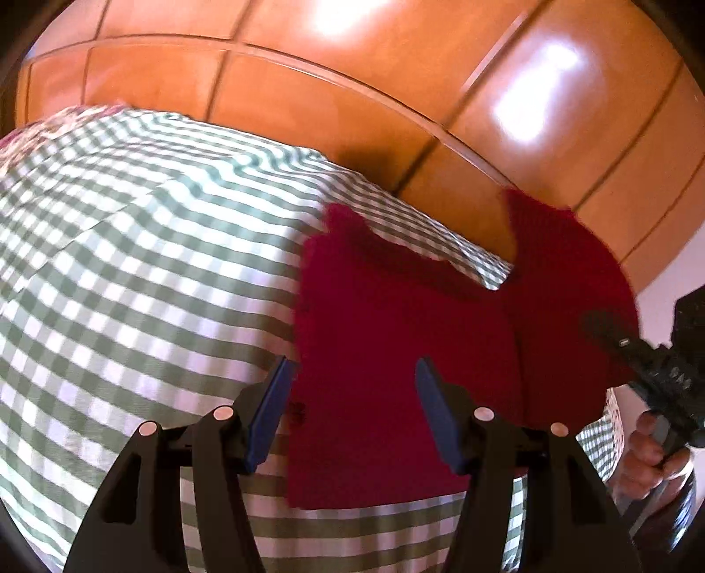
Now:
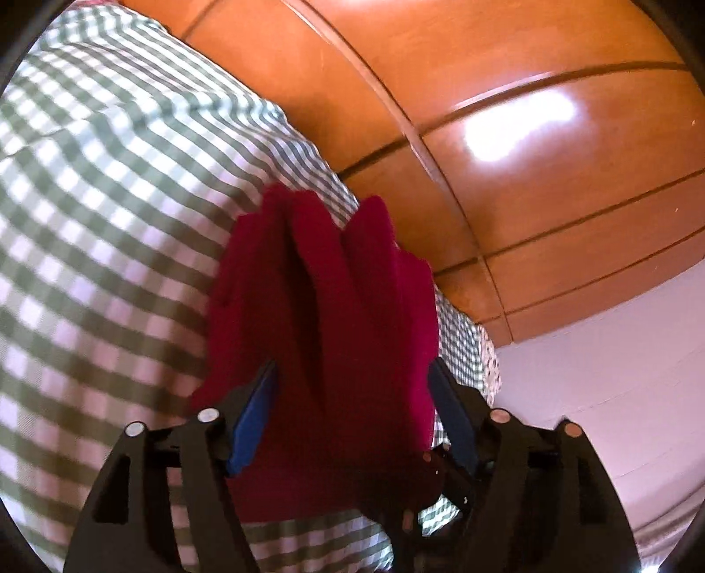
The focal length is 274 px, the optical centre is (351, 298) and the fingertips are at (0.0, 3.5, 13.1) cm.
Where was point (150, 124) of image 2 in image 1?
[204, 188]
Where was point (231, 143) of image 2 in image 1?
[279, 186]
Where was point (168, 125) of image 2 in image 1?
[219, 185]
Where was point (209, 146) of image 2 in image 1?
[260, 193]
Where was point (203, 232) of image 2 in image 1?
[275, 259]
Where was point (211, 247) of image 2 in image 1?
[285, 269]
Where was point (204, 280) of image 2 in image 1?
[285, 295]
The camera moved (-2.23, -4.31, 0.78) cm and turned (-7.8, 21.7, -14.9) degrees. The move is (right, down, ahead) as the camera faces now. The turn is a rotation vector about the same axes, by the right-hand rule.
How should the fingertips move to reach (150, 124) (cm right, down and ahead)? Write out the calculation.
Same point in image 1: (204, 188)
Lens distortion: too large to triangulate
Depth by eye ≈ 14.5 cm
Right of the camera ≈ -16.7 cm
Down from the camera ≈ -14.4 cm
From the fingertips = (right, down, depth) - fingertips = (-16.7, -14.4, 14.5) - (0.0, 3.5, 13.1) = (-16.7, -17.9, 1.4) cm
Between the fingers? no
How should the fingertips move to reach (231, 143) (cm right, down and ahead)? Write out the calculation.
Same point in image 1: (279, 186)
Lens distortion: too large to triangulate
Depth by eye ≈ 22.4 cm
Right of the camera ≈ -12.1 cm
Down from the camera ≈ -15.7 cm
From the fingertips = (right, down, depth) - fingertips = (-12.1, -15.7, 22.4) - (0.0, 3.5, 13.1) = (-12.1, -19.2, 9.3) cm
Between the fingers? no
